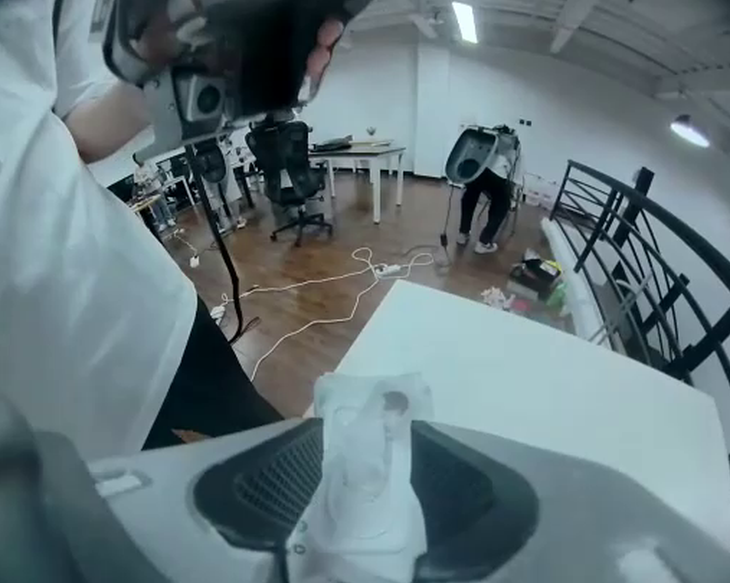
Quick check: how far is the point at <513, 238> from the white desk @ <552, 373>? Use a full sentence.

The actual distance between the point at <513, 238> and the white desk @ <552, 373> is close to 2.63 m.

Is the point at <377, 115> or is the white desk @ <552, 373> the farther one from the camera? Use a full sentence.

Of the point at <377, 115> and the white desk @ <552, 373>, the camera is farther from the point at <377, 115>.

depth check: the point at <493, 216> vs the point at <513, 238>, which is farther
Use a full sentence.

Of the point at <493, 216> and the point at <513, 238>, the one sitting further away is the point at <513, 238>.

